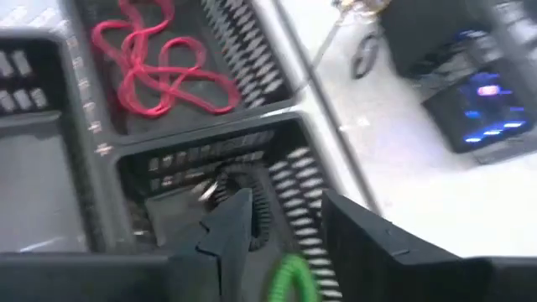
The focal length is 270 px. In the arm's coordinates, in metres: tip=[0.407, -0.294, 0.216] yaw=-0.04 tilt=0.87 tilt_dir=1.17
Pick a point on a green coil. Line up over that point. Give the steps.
Green coil: pixel (294, 273)
Spot straight below the gripper: (232, 229)
Offset right in the image ≈ 0.040 m
Offset up in the image ≈ -0.026 m
Image right, in the arm's axes = (cos(yaw), sin(yaw)) = (cos(-0.04), sin(-0.04)) = (0.999, -0.040)
Image up, in the arm's axes = (-sin(yaw), cos(yaw)) = (0.040, 0.999)
Move = offset right * image right + offset up * image up = 0.040 * (0.999, -0.040) + (-0.026) * (0.040, 0.999) = (0.039, -0.028) m
New position = tip + move = (0.407, -0.294) + (0.039, -0.028) = (0.446, -0.322) m
Distance to move = sqrt(0.039^2 + (-0.028)^2) = 0.048 m
Lined up before the move (within 0.02 m)? 0.048 >= 0.02, so no
